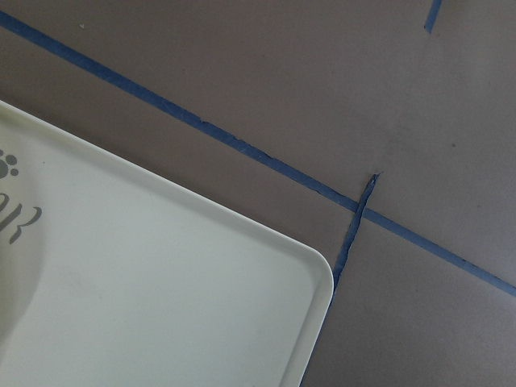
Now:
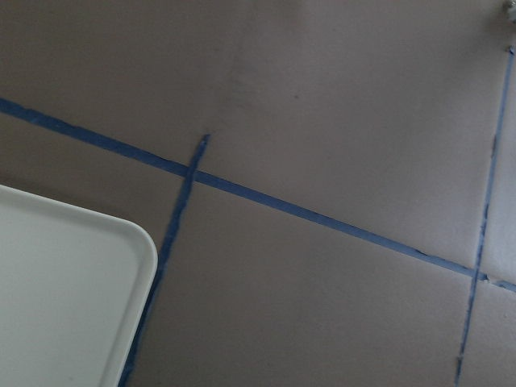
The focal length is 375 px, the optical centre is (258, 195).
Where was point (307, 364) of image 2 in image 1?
out of view
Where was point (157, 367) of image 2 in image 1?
out of view
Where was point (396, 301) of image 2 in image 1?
out of view
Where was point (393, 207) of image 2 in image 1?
out of view
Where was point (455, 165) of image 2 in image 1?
out of view
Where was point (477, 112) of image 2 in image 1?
out of view
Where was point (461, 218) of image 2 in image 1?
out of view
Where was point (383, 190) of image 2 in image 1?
out of view
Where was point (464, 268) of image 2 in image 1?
out of view
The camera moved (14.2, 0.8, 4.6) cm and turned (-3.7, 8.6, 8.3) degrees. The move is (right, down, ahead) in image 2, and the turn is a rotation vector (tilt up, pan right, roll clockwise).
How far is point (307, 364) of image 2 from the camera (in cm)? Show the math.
Match in image 1: out of view, so can't triangulate
Depth ≈ 38.6 cm
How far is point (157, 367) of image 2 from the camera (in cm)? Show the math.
Match in image 1: out of view, so can't triangulate
Depth ≈ 31.5 cm
